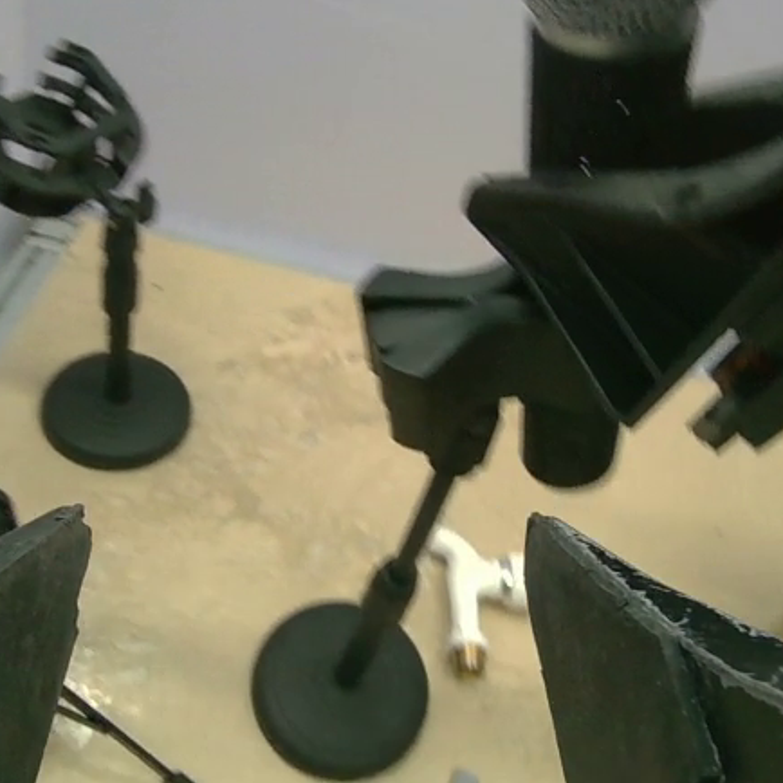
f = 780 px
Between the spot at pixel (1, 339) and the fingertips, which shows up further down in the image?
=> the fingertips
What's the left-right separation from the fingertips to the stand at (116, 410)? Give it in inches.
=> left 6.3
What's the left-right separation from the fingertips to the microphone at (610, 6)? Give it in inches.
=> right 2.4
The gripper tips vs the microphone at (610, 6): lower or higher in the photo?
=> lower
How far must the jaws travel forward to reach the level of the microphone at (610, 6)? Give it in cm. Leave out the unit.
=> 8.2
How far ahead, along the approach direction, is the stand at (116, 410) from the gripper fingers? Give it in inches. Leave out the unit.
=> 11.4
